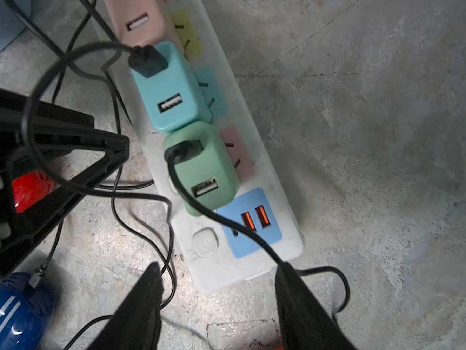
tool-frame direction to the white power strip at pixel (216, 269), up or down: down
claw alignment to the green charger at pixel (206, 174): 0.4 cm to the left; 2.4 cm up
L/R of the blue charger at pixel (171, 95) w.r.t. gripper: left
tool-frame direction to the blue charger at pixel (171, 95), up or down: up
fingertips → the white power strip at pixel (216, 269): 6.7 cm
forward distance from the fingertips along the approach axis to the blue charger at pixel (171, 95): 5.2 cm
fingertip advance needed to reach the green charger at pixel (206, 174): 3.3 cm
